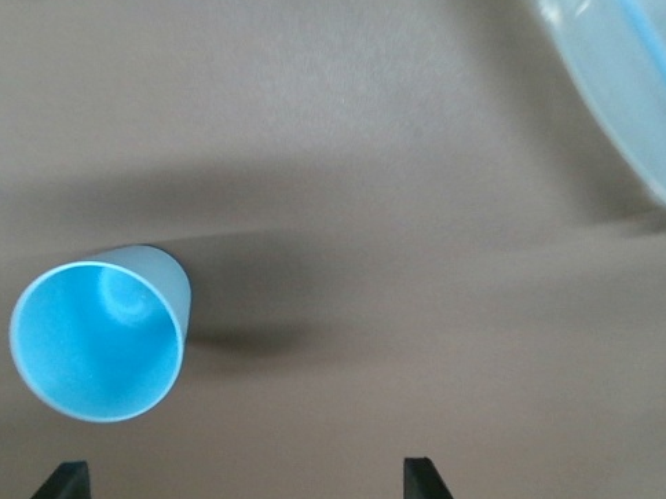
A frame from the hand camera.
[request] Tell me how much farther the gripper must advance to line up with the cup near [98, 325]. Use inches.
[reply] roughly 5.7 inches
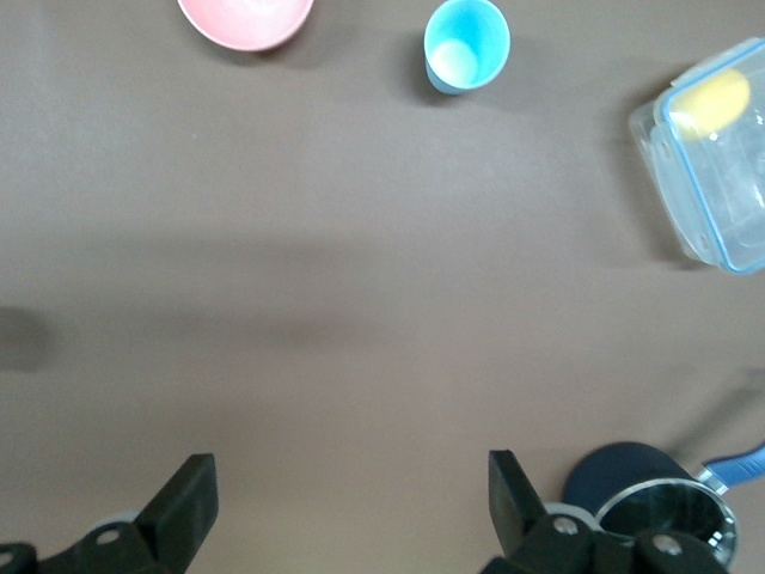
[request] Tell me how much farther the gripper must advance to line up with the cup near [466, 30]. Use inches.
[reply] roughly 12.8 inches
